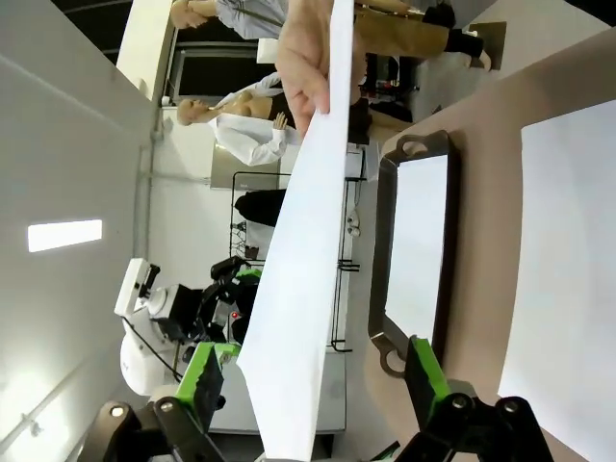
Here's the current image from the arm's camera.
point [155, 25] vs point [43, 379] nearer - point [43, 379]
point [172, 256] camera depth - 422 centimeters
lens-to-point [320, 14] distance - 25 centimeters
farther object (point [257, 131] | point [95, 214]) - point [95, 214]
